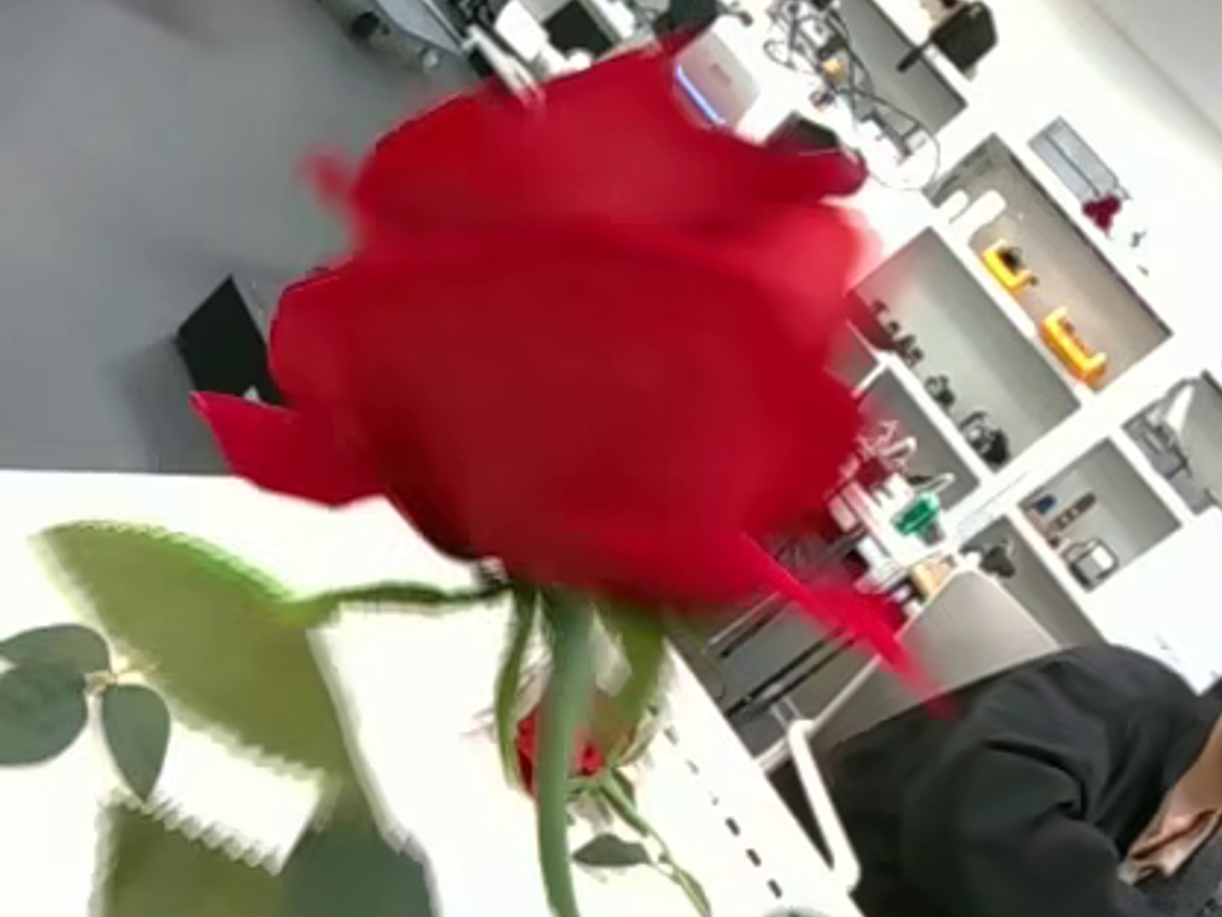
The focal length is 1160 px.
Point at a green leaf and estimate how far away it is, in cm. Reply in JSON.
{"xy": [139, 727], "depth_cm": 54.6}
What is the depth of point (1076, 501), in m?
5.219
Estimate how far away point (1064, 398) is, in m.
5.315
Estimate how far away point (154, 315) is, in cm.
240.5
